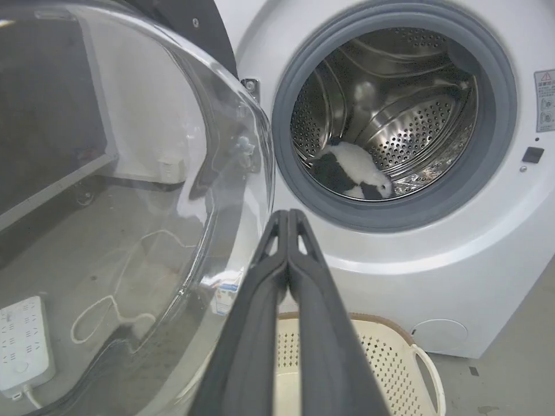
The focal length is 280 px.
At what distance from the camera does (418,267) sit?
0.488 metres

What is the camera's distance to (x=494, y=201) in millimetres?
414

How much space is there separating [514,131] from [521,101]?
0.041 m

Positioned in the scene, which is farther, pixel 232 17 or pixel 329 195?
pixel 329 195

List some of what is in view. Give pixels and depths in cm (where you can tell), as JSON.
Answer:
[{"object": "power strip", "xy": [21, 341], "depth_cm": 61.5}, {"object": "door glass", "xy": [96, 173]}]

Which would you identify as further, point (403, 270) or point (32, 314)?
point (32, 314)

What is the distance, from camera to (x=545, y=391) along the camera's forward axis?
1.791 feet

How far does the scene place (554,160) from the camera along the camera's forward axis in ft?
1.181

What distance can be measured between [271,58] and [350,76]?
1.355 ft

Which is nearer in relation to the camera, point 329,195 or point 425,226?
point 425,226

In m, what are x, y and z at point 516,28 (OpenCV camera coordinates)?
(0.281, -0.212, 0.299)

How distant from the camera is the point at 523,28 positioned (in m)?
0.298

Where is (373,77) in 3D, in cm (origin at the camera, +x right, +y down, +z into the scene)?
(23.8, -32.5, 68.3)

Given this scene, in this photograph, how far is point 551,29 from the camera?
0.289m

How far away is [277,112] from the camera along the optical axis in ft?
1.353

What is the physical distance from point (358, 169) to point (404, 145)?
14.0 centimetres

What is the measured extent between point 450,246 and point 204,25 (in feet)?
1.572

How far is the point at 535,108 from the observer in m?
0.338
